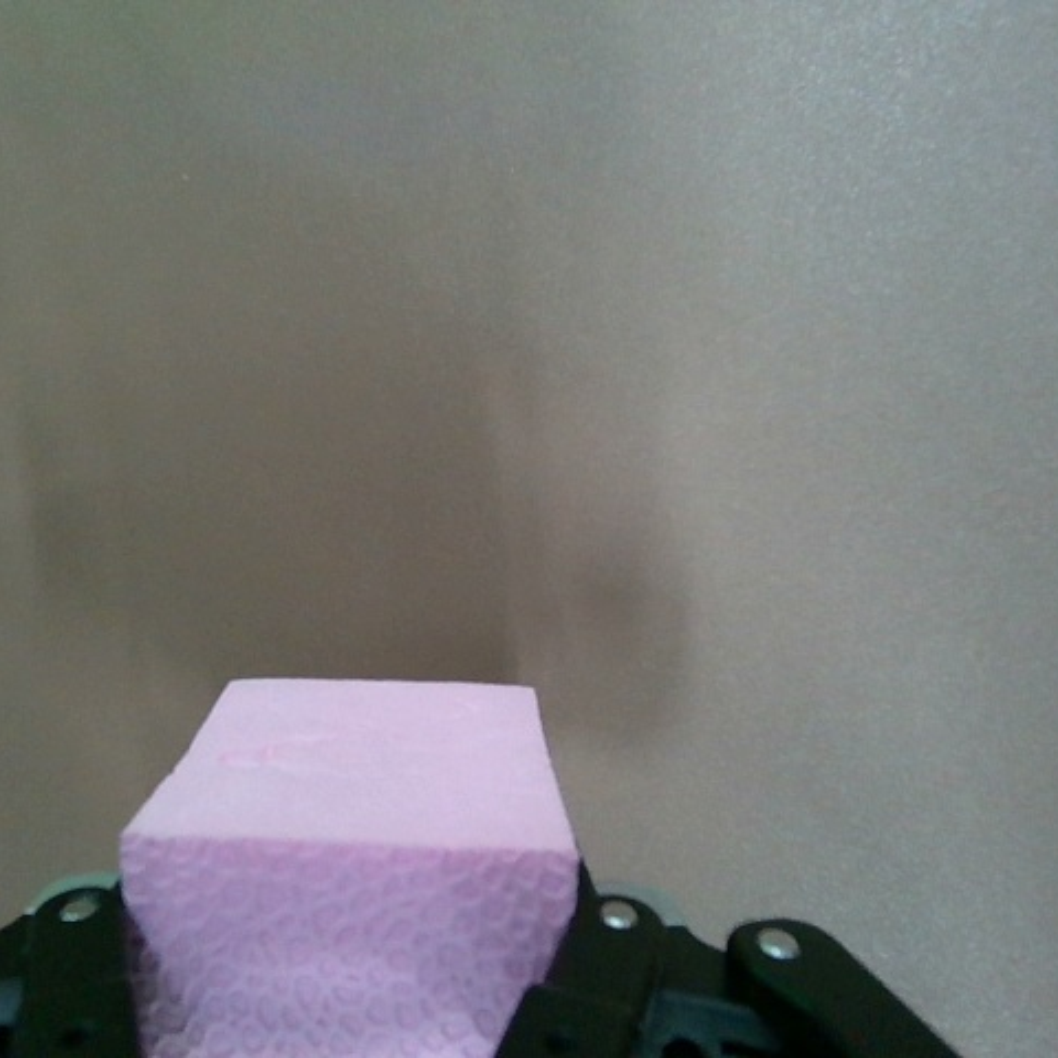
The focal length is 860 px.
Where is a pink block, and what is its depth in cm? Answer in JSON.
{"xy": [353, 860], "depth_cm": 10.5}
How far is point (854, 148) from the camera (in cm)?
15.4
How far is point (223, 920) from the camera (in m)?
0.105
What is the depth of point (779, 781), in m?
0.168
